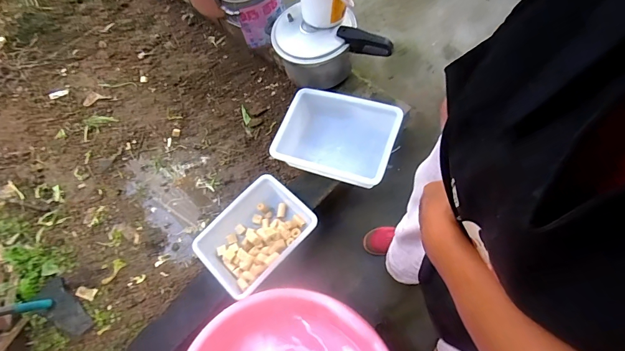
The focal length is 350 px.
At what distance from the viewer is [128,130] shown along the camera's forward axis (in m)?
1.583

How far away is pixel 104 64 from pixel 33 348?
1.319 meters

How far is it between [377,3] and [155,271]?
5.035 ft

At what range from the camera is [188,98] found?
161.0 cm

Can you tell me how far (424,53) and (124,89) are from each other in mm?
1405

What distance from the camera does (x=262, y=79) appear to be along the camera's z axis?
1558mm

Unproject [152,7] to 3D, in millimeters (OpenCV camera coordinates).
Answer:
(-898, -947, 1981)

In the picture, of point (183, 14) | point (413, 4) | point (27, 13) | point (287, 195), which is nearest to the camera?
point (287, 195)

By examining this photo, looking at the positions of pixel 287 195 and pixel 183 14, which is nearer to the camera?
pixel 287 195

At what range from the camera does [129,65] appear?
5.758ft

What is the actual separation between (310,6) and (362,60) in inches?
15.59

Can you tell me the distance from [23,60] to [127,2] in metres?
0.627

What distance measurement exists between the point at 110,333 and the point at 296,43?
46.37 inches

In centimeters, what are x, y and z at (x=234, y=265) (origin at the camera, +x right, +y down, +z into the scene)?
(-23.7, 27.2, 106.6)

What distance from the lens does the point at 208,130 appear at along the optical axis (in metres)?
1.505

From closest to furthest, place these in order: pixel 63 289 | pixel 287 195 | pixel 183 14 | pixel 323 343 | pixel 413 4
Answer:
pixel 323 343 → pixel 287 195 → pixel 63 289 → pixel 413 4 → pixel 183 14

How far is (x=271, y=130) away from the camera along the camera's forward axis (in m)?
1.459

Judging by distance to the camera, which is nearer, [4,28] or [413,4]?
[413,4]

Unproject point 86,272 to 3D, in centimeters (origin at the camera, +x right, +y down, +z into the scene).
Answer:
(-81.9, 35.2, 127.8)

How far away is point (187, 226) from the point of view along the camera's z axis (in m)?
1.346

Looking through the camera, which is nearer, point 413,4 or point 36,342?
point 36,342

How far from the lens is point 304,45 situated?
116.7cm

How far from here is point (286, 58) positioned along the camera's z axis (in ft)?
3.928
